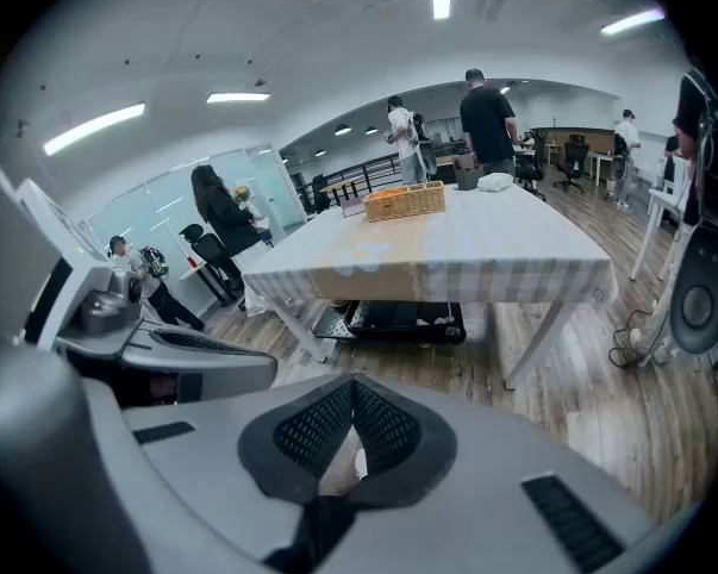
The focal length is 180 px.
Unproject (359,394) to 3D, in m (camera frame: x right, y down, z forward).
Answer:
(0.000, 0.063, 0.096)

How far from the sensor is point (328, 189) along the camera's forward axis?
11.030 feet

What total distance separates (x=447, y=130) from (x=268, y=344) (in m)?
5.846

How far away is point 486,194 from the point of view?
626 mm

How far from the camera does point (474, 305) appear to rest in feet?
3.708

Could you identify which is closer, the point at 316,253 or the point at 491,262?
the point at 491,262

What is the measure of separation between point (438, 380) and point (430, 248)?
2.501 ft

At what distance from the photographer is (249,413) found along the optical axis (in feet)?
0.176

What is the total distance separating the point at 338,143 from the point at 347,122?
64.6cm

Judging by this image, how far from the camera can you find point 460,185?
74.3 centimetres

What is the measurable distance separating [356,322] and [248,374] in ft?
3.299

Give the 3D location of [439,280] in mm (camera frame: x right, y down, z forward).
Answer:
(192, -16, 405)

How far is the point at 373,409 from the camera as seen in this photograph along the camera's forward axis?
0.084 metres

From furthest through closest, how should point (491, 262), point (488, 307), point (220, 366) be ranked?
1. point (488, 307)
2. point (491, 262)
3. point (220, 366)

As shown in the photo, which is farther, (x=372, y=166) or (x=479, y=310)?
(x=372, y=166)

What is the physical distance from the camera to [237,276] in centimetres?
175.1

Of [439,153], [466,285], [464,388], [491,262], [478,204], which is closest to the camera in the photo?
[491,262]

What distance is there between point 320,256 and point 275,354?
1.141 metres

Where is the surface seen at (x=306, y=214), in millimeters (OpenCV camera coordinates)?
(-1451, -2001, 4683)

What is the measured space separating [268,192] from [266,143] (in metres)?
1.307

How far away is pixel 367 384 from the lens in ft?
0.305

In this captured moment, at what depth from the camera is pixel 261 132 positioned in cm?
330.9

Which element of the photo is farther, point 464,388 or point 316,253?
point 464,388
